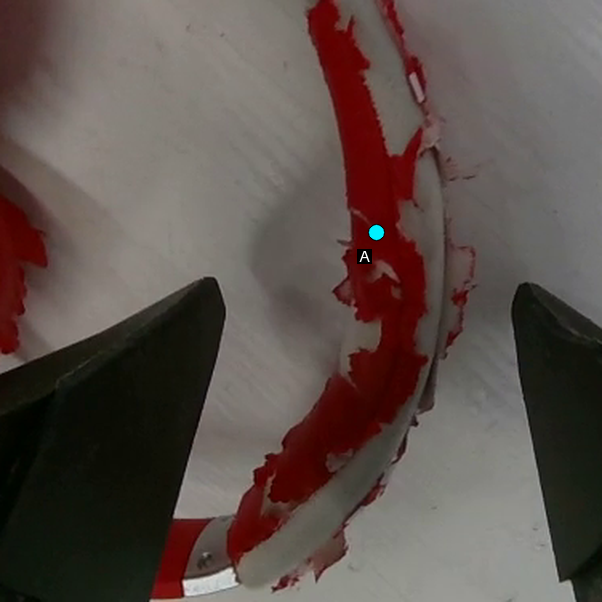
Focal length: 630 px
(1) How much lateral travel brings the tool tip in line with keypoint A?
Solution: right by 0.3 centimetres
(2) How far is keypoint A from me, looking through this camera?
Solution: 11.8 centimetres
